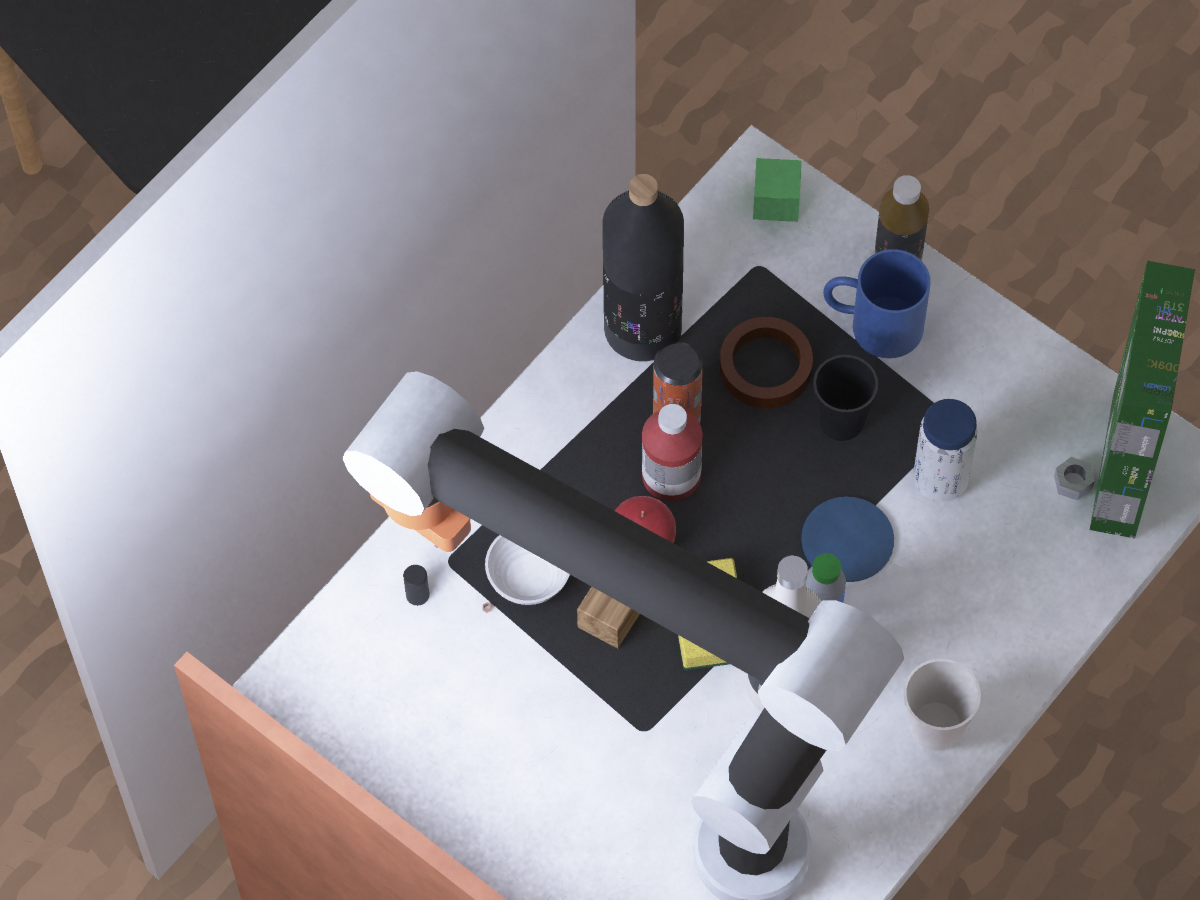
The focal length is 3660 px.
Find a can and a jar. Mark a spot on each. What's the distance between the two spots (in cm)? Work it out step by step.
Can: pixel (678, 378), depth ≈ 394.5 cm
Jar: pixel (945, 450), depth ≈ 391.6 cm
Offset across the image ≈ 29.6 cm
Depth offset = 394.5 − 391.6 = 2.9 cm
Total distance = √(offset across the image² + depth offset²) = √(29.6² + 2.9²) = 29.7 cm
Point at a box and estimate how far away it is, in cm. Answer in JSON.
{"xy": [1142, 398], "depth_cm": 374.0}
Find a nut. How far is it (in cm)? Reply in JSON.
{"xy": [1078, 469], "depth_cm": 403.0}
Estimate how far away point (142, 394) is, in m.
3.759
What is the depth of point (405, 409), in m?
3.440
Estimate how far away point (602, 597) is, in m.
3.922
